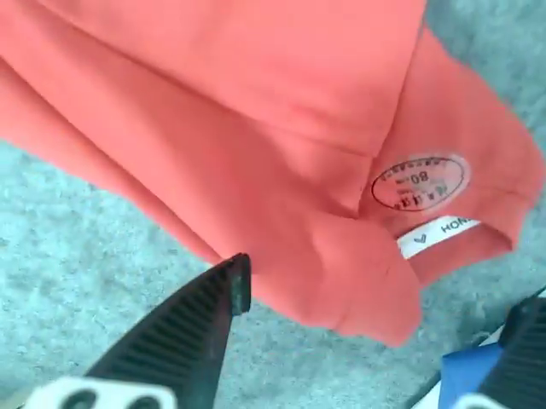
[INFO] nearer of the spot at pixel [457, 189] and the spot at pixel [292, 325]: the spot at pixel [457, 189]
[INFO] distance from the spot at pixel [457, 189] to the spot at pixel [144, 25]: 5.2 inches
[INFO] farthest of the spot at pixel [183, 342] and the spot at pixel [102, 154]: the spot at pixel [102, 154]
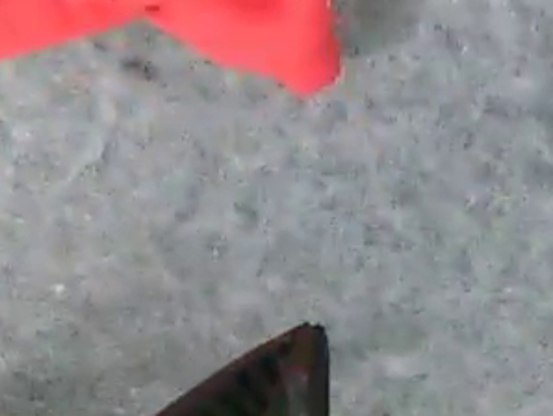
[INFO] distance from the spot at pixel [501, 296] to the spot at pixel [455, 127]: 1.8 inches
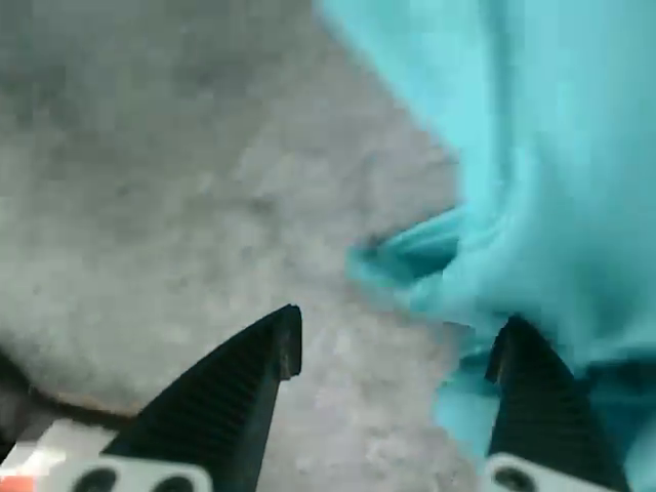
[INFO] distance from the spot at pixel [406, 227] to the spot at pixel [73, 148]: 3.7 inches
